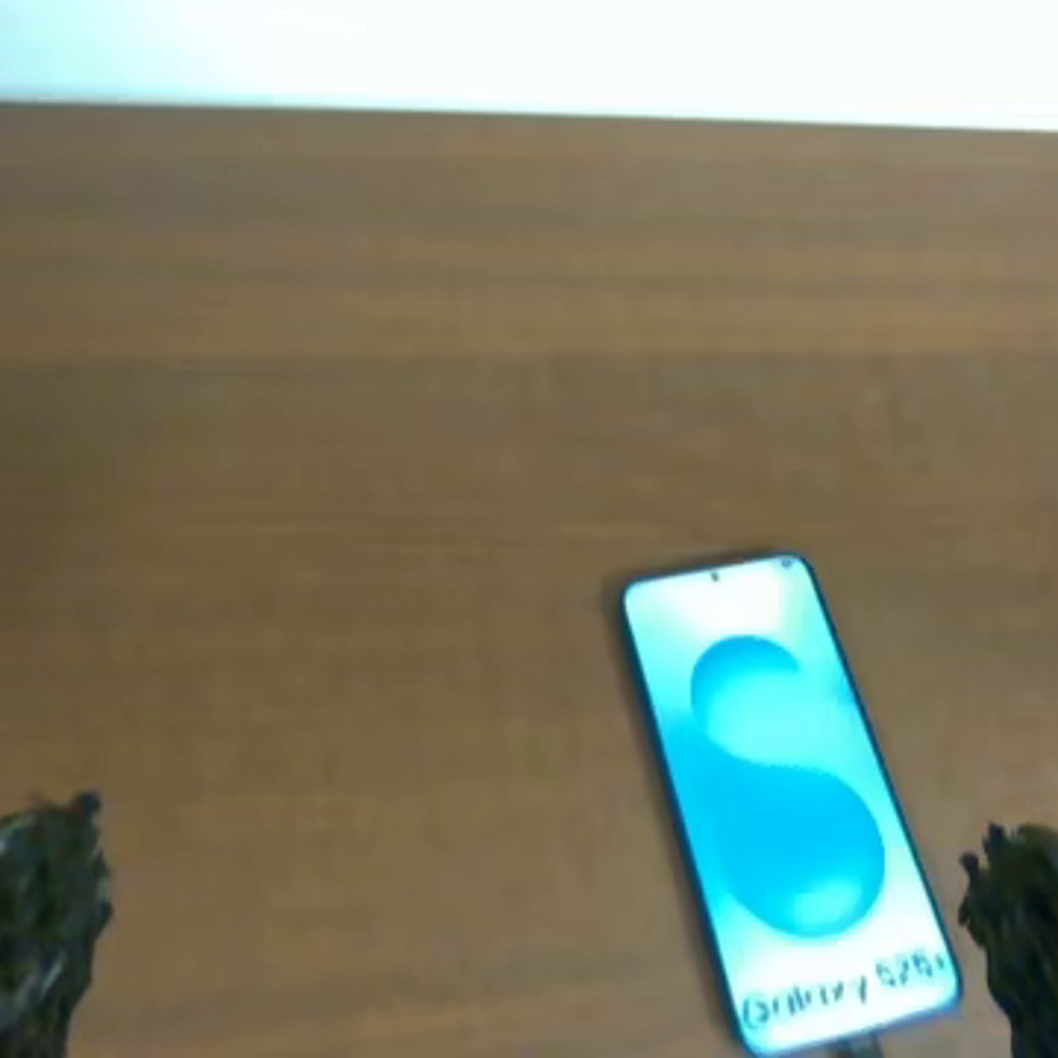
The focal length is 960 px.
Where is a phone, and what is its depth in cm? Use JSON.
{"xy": [839, 968], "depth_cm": 29.7}
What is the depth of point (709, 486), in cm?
38.2
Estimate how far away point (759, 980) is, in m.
0.293
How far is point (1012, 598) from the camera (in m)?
0.374
